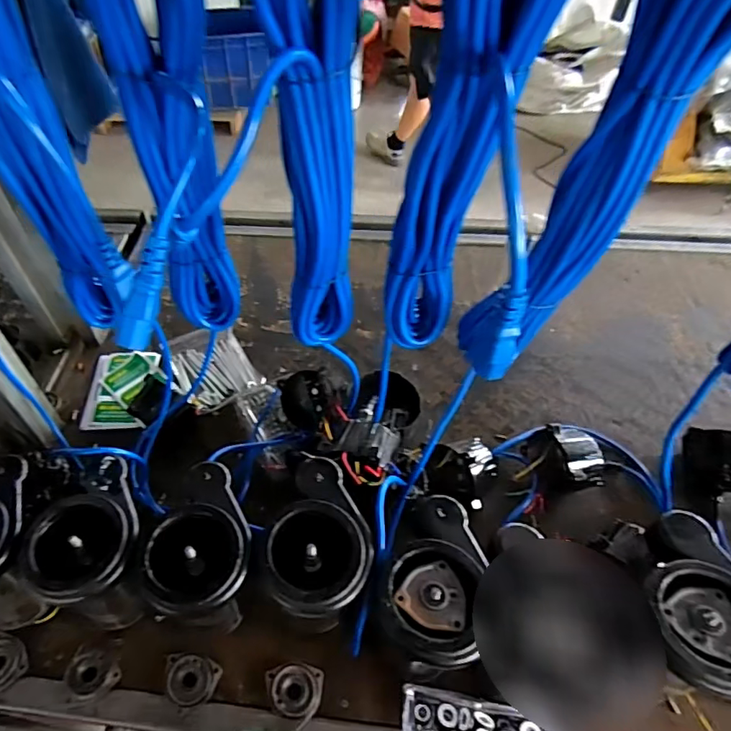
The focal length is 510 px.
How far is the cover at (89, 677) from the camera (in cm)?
62.5
